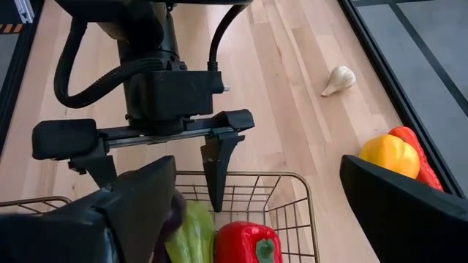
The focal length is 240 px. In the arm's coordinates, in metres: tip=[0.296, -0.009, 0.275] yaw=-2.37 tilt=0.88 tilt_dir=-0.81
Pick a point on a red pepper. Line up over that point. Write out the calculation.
Red pepper: at (247, 244)
Spot straight below the gripper: (239, 231)
Offset right in the image ~ 0.009 m
Offset up in the image ~ -0.014 m
Image right, in the arm's axes = (cos(yaw), sin(yaw)) = (cos(-2.37), sin(-2.37)) = (-0.717, -0.697)
Image up, in the arm's axes = (-sin(yaw), cos(yaw)) = (0.697, -0.717)
Move = offset right * image right + offset up * image up = 0.009 * (-0.717, -0.697) + (-0.014) * (0.697, -0.717) = (-0.016, 0.004) m
New position = tip + move = (0.296, -0.009) + (-0.016, 0.004) = (0.280, -0.005) m
Length of the move = sqrt((-0.016)**2 + 0.004**2) = 0.016 m
Lined up already (within 0.02 m)? 0.016 < 0.02, so yes
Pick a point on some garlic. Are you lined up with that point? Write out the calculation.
Garlic: at (341, 80)
Spot straight below the gripper: (239, 231)
Offset right in the image ~ 0.194 m
Offset up in the image ~ 0.268 m
Image right, in the arm's axes = (cos(yaw), sin(yaw)) = (cos(-2.37), sin(-2.37)) = (-0.717, -0.697)
Image up, in the arm's axes = (-sin(yaw), cos(yaw)) = (0.697, -0.717)
Move = offset right * image right + offset up * image up = 0.194 * (-0.717, -0.697) + 0.268 * (0.697, -0.717) = (0.048, -0.327) m
New position = tip + move = (0.296, -0.009) + (0.048, -0.327) = (0.344, -0.336) m
Length of the move = sqrt(0.048**2 + (-0.327)**2) = 0.331 m
Lined up (within 0.02 m)? 0.331 >= 0.02, so no
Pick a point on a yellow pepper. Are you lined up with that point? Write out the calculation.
Yellow pepper: at (385, 150)
Spot straight below the gripper: (239, 231)
Offset right in the image ~ 0.216 m
Offset up in the image ~ 0.113 m
Image right, in the arm's axes = (cos(yaw), sin(yaw)) = (cos(-2.37), sin(-2.37)) = (-0.717, -0.697)
Image up, in the arm's axes = (-sin(yaw), cos(yaw)) = (0.697, -0.717)
Move = offset right * image right + offset up * image up = 0.216 * (-0.717, -0.697) + 0.113 * (0.697, -0.717) = (-0.076, -0.232) m
New position = tip + move = (0.296, -0.009) + (-0.076, -0.232) = (0.220, -0.241) m
Length of the move = sqrt((-0.076)**2 + (-0.232)**2) = 0.244 m
Lined up (within 0.02 m)? 0.244 >= 0.02, so no
